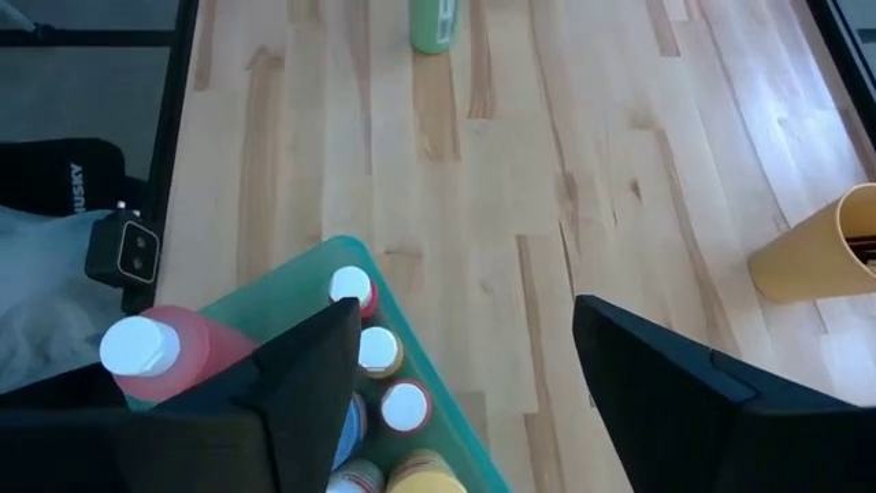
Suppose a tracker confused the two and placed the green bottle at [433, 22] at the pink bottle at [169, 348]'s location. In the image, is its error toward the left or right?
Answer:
Left
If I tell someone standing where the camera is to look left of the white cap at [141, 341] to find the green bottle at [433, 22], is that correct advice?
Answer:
No
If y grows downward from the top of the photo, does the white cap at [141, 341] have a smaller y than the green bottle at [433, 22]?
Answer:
No
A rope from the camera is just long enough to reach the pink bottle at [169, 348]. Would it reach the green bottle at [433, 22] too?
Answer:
No
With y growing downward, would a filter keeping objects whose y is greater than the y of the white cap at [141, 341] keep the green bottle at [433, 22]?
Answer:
No
